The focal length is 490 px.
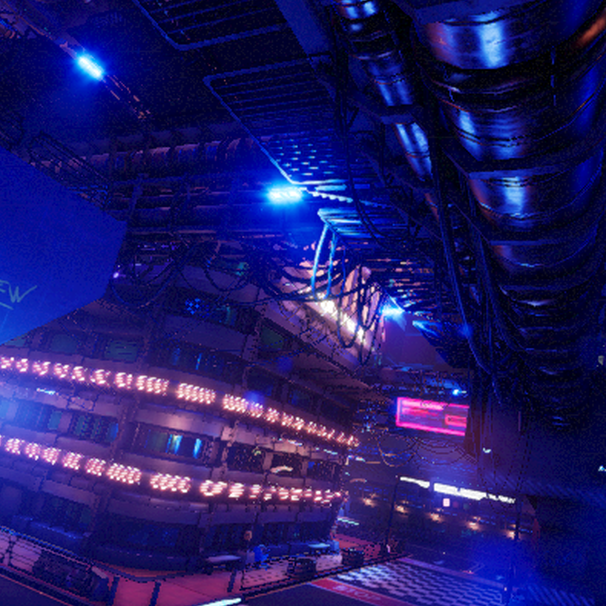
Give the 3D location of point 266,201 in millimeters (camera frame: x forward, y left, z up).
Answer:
(19468, 1214, 3676)

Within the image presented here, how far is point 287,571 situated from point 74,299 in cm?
2012

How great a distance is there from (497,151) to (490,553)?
63.1 meters

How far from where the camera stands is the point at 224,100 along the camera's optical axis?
359 inches

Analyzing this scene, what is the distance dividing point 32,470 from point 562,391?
2909cm

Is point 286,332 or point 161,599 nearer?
point 161,599

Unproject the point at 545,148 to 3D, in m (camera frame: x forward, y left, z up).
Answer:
(5.01, -2.54, 1.59)

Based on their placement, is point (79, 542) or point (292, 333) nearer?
point (79, 542)

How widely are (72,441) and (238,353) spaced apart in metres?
10.3

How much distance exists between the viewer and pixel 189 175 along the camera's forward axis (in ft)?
66.7

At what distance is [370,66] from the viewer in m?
5.88

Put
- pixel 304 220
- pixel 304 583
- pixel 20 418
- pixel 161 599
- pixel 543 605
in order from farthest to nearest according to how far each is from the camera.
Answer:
1. pixel 20 418
2. pixel 304 583
3. pixel 161 599
4. pixel 543 605
5. pixel 304 220

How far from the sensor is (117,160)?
2338cm

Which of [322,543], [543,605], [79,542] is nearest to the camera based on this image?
[543,605]

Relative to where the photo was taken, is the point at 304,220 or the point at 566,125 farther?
the point at 304,220

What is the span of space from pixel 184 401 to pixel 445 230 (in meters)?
23.2

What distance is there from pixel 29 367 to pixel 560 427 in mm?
30010

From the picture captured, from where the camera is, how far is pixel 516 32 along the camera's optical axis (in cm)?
394

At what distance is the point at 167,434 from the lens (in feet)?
89.3

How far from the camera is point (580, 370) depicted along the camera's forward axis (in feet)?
41.9

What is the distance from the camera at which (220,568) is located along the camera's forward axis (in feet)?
88.6

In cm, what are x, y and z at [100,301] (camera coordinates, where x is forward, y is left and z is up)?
(2767, 1029, -15)

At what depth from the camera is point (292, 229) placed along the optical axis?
16.8 m
